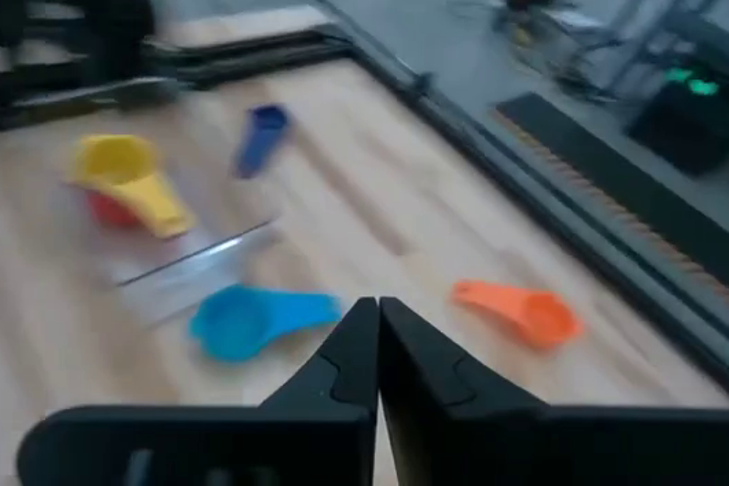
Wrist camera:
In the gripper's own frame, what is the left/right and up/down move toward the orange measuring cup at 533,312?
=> Go 20.6cm to the right and 19.0cm down.
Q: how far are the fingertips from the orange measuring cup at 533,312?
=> It measures 43.8cm.
